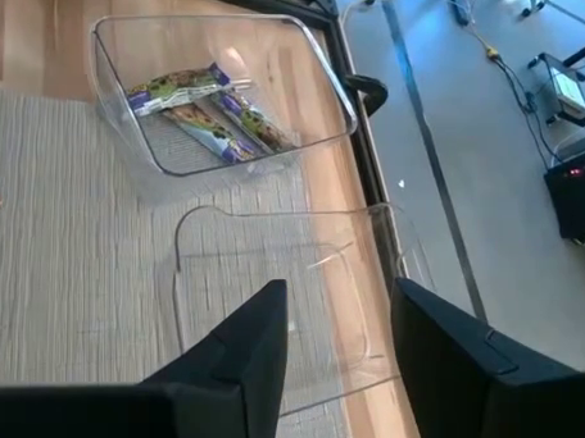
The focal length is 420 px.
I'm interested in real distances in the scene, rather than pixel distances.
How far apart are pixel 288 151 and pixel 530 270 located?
2.195 metres

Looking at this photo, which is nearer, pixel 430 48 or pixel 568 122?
pixel 430 48

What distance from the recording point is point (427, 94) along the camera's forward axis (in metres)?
2.342

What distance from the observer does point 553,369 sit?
0.196 feet

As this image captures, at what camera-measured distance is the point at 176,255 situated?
1.343 feet

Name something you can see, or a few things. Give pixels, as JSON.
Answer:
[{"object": "clear bin", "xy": [325, 82]}]

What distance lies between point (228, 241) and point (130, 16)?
0.942 ft

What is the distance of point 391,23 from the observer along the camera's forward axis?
242.6cm

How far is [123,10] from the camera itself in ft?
1.574

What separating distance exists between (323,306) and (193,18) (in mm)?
392

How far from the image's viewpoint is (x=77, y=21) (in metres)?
0.445

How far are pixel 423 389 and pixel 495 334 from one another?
0.063 ft

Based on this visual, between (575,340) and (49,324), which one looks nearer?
(49,324)

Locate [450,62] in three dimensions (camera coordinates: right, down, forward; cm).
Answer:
(99.6, -98.8, 259.5)

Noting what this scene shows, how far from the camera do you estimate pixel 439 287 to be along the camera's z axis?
6.086 feet

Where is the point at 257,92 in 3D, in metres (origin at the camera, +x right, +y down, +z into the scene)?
(-0.045, -0.162, 0.536)

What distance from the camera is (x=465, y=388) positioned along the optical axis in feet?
0.212

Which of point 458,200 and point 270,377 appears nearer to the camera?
point 270,377
